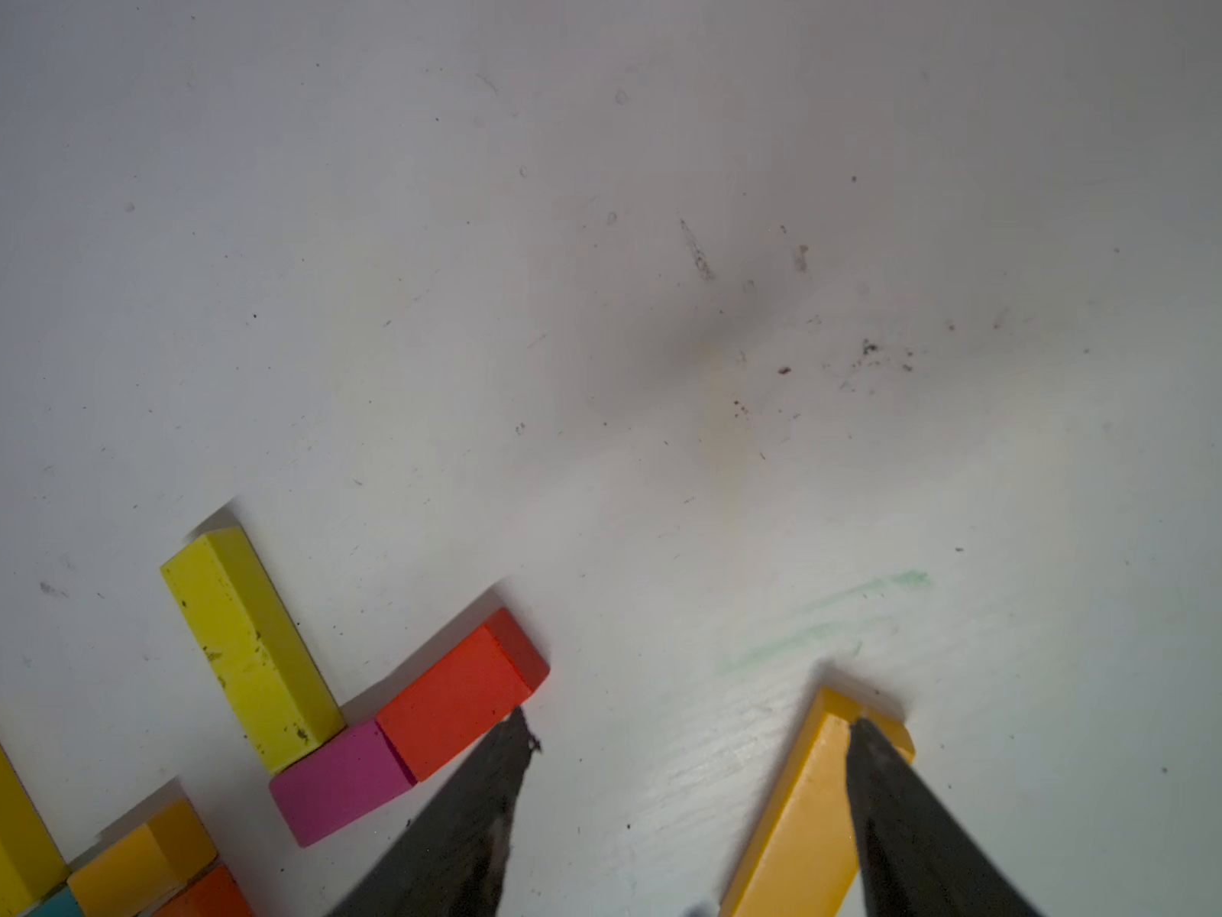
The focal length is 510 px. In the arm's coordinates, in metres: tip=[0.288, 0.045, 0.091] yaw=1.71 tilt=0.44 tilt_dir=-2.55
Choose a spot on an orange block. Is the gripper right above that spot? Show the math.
Orange block: pixel (493, 670)
Spot straight below the gripper: (721, 598)
Gap right in the picture ~ -0.077 m
Gap up in the picture ~ -0.025 m
Picture right, in the arm's axes = (cos(yaw), sin(yaw)) = (cos(1.71), sin(1.71)) = (-0.139, 0.990)
Picture up, in the arm's axes = (-sin(yaw), cos(yaw)) = (-0.990, -0.139)
Move = gap right * picture right + gap up * picture up = -0.077 * (-0.139, 0.990) + (-0.025) * (-0.990, -0.139) = (0.035, -0.073) m
Goal = tip + move = (0.288, 0.045) + (0.035, -0.073) = (0.323, -0.028) m
Distance to move = sqrt(0.035**2 + (-0.073)**2) = 0.081 m
Lined up (within 0.02 m)? 0.081 >= 0.02, so no
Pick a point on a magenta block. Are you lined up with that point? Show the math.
Magenta block: pixel (350, 775)
Spot straight below the gripper: (721, 598)
Gap right in the picture ~ -0.137 m
Gap up in the picture ~ -0.069 m
Picture right, in the arm's axes = (cos(yaw), sin(yaw)) = (cos(1.71), sin(1.71)) = (-0.139, 0.990)
Picture up, in the arm's axes = (-sin(yaw), cos(yaw)) = (-0.990, -0.139)
Move = gap right * picture right + gap up * picture up = -0.137 * (-0.139, 0.990) + (-0.069) * (-0.990, -0.139) = (0.087, -0.126) m
Goal = tip + move = (0.288, 0.045) + (0.087, -0.126) = (0.375, -0.081) m
Distance to move = sqrt(0.087**2 + (-0.126)**2) = 0.153 m
Lined up (within 0.02 m)? 0.153 >= 0.02, so no
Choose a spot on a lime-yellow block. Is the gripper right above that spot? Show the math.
Lime-yellow block: pixel (248, 638)
Spot straight below the gripper: (721, 598)
Gap right in the picture ~ -0.180 m
Gap up in the picture ~ -0.023 m
Picture right, in the arm's axes = (cos(yaw), sin(yaw)) = (cos(1.71), sin(1.71)) = (-0.139, 0.990)
Picture up, in the arm's axes = (-sin(yaw), cos(yaw)) = (-0.990, -0.139)
Move = gap right * picture right + gap up * picture up = -0.180 * (-0.139, 0.990) + (-0.023) * (-0.990, -0.139) = (0.048, -0.175) m
Goal = tip + move = (0.288, 0.045) + (0.048, -0.175) = (0.336, -0.130) m
Distance to move = sqrt(0.048**2 + (-0.175)**2) = 0.181 m
Lined up (within 0.02 m)? 0.181 >= 0.02, so no
